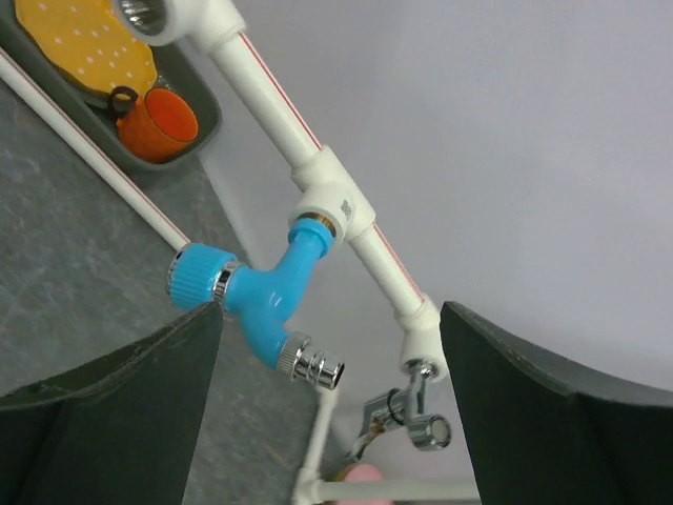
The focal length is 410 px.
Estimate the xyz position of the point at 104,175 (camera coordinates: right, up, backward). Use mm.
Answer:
(-316, 108, -560)

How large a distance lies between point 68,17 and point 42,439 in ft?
2.33

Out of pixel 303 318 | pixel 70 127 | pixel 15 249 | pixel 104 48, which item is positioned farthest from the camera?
pixel 303 318

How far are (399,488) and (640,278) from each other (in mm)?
436

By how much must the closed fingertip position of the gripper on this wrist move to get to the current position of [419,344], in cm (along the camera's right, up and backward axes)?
(6.9, -5.2, -17.9)

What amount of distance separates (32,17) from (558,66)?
676mm

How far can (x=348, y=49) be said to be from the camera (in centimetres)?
60.9

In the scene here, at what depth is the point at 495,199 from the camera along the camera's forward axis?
0.59m

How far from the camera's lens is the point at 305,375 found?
200 millimetres

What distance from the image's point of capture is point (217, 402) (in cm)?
60.6

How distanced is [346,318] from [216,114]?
430 mm

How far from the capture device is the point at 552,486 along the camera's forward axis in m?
0.07

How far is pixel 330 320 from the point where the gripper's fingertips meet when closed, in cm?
62.8

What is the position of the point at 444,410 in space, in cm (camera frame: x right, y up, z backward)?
(19.7, -28.2, -73.5)

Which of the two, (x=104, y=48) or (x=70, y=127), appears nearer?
(x=70, y=127)

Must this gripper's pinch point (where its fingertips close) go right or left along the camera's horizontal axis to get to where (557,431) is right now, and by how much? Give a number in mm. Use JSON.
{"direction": "right", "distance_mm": 42}

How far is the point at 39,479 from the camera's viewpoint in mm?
61

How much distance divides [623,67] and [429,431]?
489mm

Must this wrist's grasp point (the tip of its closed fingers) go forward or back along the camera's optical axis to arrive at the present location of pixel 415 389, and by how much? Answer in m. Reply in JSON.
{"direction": "forward", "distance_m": 0.158}

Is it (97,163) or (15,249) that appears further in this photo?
(97,163)

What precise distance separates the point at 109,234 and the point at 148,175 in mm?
127

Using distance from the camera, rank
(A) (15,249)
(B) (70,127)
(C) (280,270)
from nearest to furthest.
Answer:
1. (C) (280,270)
2. (A) (15,249)
3. (B) (70,127)

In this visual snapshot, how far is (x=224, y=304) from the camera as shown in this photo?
219 mm

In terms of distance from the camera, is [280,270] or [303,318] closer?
[280,270]

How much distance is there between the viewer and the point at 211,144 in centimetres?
74.7

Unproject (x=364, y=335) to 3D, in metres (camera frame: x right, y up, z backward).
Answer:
(0.054, -0.148, -0.751)

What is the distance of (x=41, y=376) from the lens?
0.43 metres
